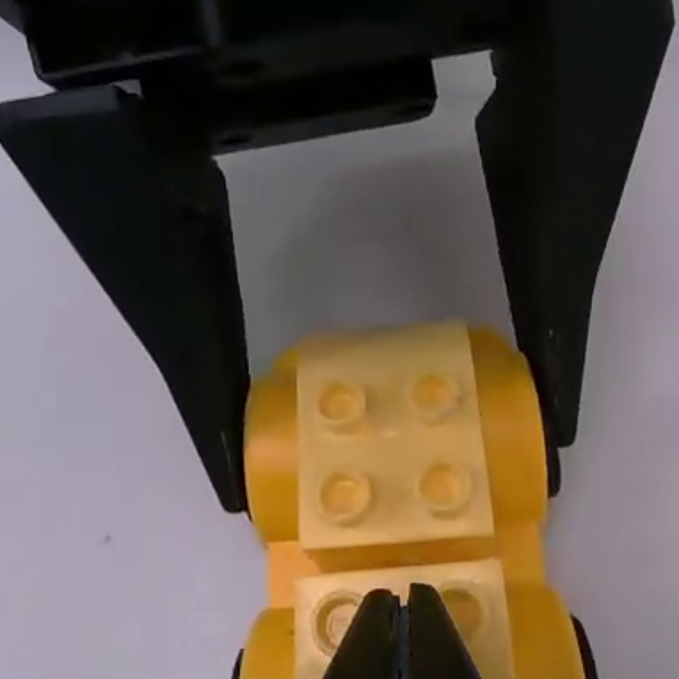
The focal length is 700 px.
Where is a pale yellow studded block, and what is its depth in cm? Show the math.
Pixel: (390, 436)
Endpoints: (299, 444), (480, 428)
Apparent size = √((480 - 299)² + (444 - 428)²) = 182 px
Real size ≈ 3.1 cm
Depth = focal length · real size / apparent size = 700 · 3.1 / 182 = 11.9 cm
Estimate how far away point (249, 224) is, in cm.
18.8
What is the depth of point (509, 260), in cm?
13.6
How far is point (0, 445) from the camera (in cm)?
16.6
